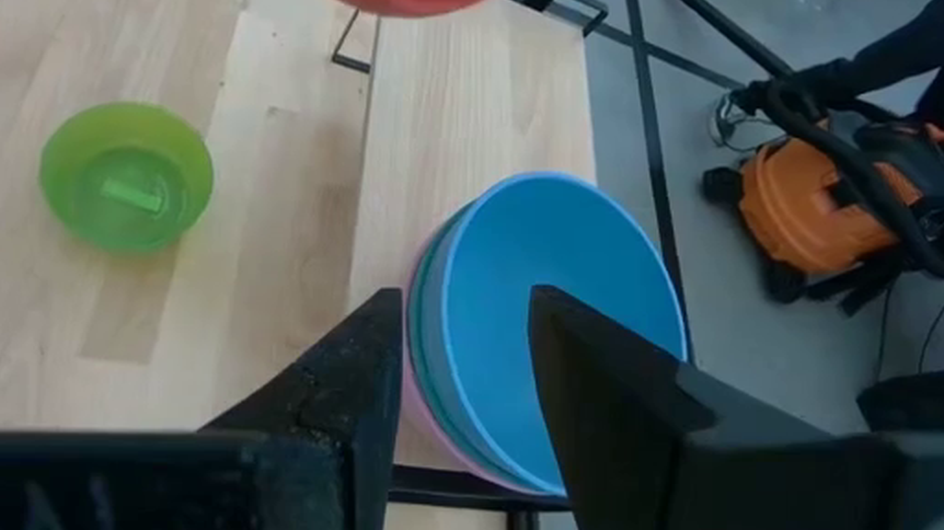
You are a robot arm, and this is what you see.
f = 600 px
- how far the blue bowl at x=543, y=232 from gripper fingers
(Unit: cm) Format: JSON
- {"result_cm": 23.5}
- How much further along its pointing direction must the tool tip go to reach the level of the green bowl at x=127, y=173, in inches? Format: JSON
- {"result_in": 14.2}
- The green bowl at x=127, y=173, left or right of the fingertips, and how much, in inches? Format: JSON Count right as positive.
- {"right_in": -9.1}
